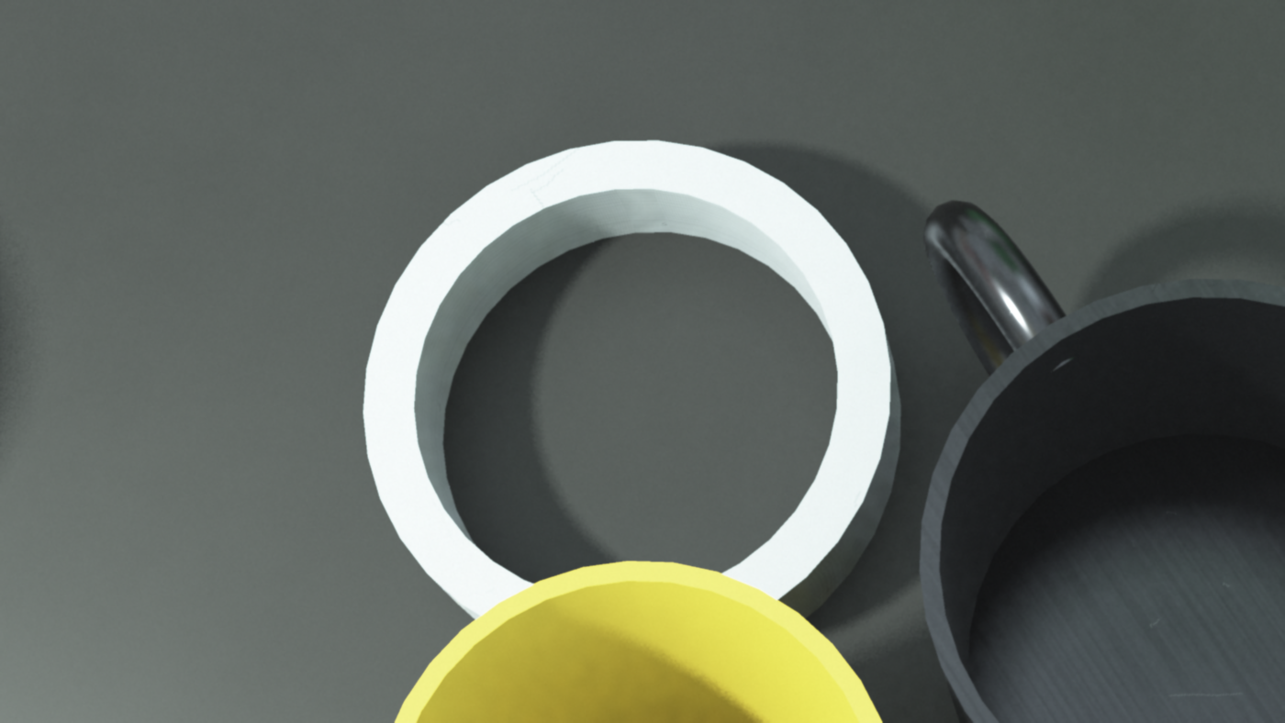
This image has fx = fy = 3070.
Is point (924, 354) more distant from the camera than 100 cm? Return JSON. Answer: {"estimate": false}
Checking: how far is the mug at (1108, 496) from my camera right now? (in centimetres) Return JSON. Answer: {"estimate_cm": 54.3}
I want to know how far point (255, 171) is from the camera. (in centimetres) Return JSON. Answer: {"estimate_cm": 59.2}
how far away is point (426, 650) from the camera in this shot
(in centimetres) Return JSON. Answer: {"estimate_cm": 55.9}
